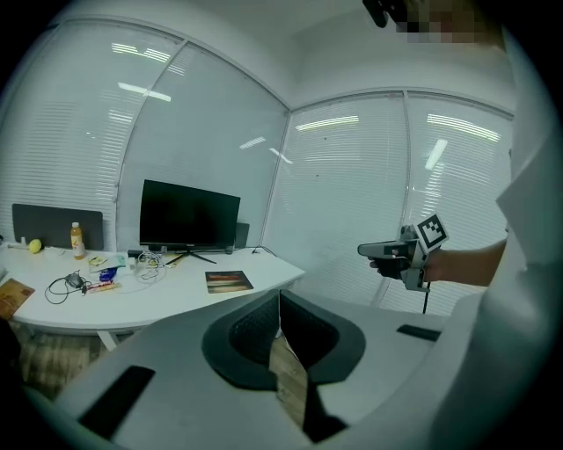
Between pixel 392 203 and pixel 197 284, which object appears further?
pixel 392 203

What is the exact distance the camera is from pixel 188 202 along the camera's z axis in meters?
0.68

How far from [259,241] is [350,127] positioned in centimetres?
135.5

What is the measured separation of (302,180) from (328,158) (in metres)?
0.29

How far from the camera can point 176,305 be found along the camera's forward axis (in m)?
0.39

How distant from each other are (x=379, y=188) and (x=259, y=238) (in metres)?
1.15

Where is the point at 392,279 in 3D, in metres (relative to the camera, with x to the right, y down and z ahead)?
(0.708, 0.344, 0.656)

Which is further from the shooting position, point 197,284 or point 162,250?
point 162,250

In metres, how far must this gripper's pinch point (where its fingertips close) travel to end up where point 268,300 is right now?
0.03

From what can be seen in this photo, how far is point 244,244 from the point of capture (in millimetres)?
1202

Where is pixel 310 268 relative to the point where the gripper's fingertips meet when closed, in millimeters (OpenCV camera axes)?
(240, 299, 932)

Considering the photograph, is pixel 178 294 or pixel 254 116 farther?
pixel 254 116

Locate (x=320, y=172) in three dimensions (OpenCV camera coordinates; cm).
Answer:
(33.0, -43.8, 102.8)

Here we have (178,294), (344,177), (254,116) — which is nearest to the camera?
(178,294)

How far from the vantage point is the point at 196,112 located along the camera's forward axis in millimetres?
659

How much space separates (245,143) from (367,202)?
3.481 feet

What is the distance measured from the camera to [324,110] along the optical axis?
1.01 meters

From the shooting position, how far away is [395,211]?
2.228 ft

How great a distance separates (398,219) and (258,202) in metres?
1.14

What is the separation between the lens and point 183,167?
0.72m

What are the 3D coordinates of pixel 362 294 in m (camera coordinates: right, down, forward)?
(0.565, 0.478, 0.766)

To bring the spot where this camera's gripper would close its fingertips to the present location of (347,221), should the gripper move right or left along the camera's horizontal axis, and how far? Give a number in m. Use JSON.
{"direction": "right", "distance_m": 0.463}

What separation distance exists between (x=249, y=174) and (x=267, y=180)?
228 mm

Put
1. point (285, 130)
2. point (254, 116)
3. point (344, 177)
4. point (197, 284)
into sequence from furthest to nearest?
point (285, 130)
point (254, 116)
point (344, 177)
point (197, 284)

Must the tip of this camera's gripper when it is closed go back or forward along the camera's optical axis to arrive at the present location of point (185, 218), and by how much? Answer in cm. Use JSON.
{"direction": "forward", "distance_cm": 56.5}

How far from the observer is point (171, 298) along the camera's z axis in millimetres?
409

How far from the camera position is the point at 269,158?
4.066 feet
